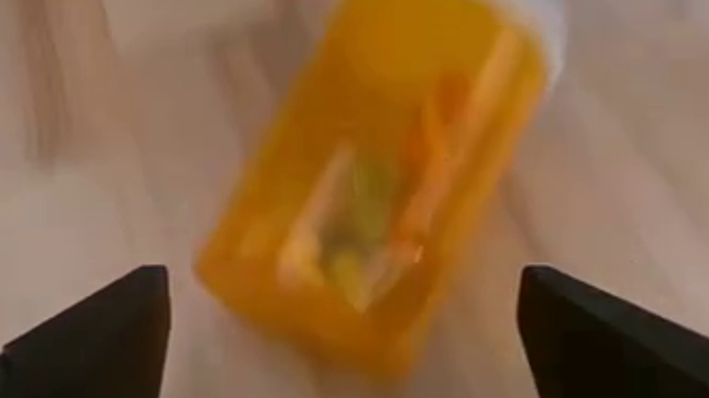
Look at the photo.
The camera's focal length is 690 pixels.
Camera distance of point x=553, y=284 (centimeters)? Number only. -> 10.1
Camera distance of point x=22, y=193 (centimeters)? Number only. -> 14.3
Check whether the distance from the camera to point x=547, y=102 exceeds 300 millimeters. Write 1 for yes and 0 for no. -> 0
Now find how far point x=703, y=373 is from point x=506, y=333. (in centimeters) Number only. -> 6.6
